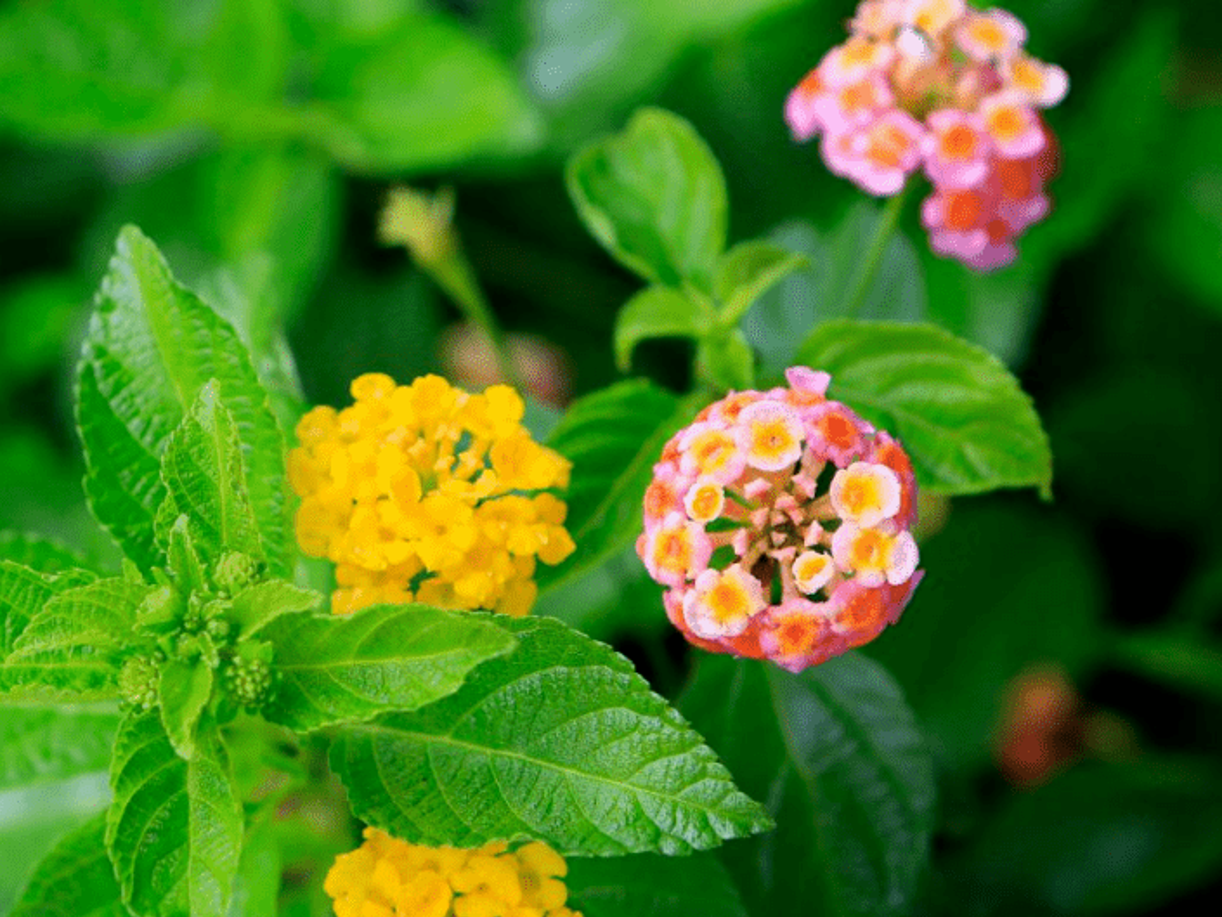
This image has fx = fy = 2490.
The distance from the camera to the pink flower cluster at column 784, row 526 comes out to 10.4 in.
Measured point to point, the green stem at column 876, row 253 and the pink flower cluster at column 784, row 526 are 2.3 in apart.
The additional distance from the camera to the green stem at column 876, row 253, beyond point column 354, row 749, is 1.7 in.
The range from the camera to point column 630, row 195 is 11.8 in.
